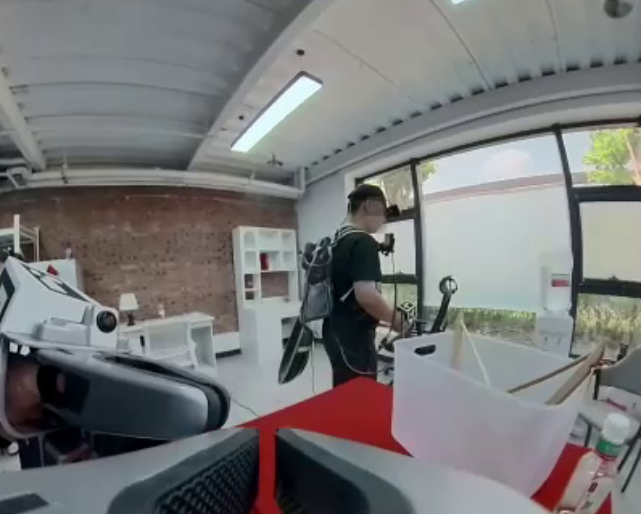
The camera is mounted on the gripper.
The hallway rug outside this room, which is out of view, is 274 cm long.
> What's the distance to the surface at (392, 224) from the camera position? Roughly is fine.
Depth: 356cm.
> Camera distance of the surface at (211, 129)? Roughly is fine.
The depth is 231cm.
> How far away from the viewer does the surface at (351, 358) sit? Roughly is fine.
About 123cm.
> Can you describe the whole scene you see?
A person in dark clothes and a cap, wearing a backpack, stands in a bright room with large windows and a brick wall. In front is a red surface with a translucent white bin and a bottle on it, and white furniture stands along the back. Parts of robotic equipment fill the left side and the bottom edge of the view.
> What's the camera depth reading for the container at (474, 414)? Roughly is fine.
Looks like 31cm.
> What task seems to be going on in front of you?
Operating or testing robotic equipment
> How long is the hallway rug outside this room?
The hallway rug is 274 cm long.
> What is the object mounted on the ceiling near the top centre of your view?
It is a long rectangular ceiling light that is switched on.
